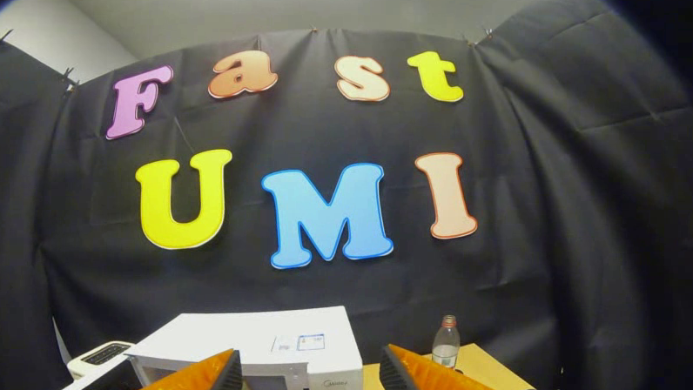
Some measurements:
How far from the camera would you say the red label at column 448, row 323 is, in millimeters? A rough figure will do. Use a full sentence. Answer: The range from the camera to the red label at column 448, row 323 is 536 mm.
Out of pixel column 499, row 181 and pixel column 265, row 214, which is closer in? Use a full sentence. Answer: Of pixel column 499, row 181 and pixel column 265, row 214, the camera is closer to pixel column 265, row 214.
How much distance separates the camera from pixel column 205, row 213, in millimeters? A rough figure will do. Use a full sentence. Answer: The depth at pixel column 205, row 213 is 699 mm.
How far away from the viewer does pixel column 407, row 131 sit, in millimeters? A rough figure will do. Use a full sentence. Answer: From where the picture was taken, pixel column 407, row 131 is about 864 mm away.
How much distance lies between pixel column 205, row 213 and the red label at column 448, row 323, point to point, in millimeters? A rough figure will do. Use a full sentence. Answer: The 3D distance between pixel column 205, row 213 and the red label at column 448, row 323 comes to 705 mm.
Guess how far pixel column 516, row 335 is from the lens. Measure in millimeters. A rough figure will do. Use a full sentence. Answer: The depth of pixel column 516, row 335 is 738 mm.
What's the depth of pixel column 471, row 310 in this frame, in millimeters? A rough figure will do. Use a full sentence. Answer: The camera is separated from pixel column 471, row 310 by 756 mm.
